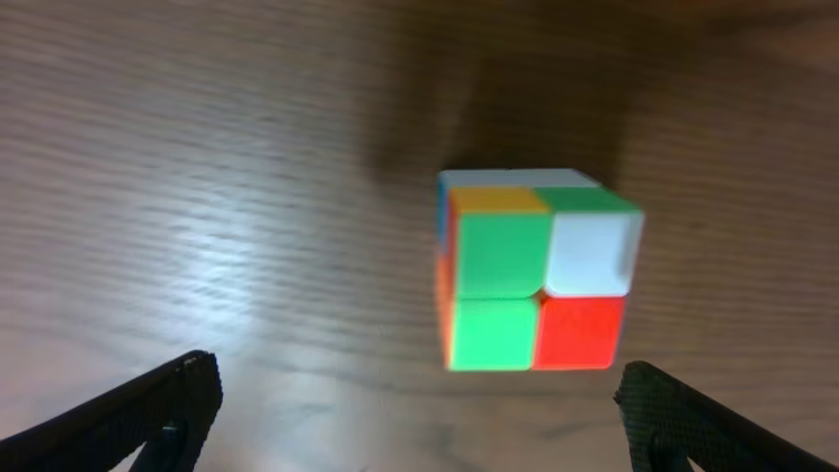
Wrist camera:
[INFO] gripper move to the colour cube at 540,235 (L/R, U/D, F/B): Right by 3.2cm, up by 2.5cm and forward by 2.8cm
